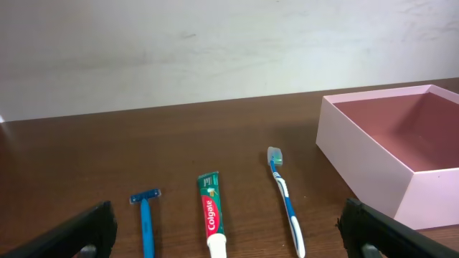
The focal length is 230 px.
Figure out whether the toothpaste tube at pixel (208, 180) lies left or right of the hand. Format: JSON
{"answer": "left"}
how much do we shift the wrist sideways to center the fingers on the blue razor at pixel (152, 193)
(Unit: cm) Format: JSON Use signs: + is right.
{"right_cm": -11.0}
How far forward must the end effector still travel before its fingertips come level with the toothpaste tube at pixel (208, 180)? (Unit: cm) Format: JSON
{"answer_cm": 19.0}
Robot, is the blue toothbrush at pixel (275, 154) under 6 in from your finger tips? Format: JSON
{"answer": false}
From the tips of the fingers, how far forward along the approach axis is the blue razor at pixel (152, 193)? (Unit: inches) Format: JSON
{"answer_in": 7.3}
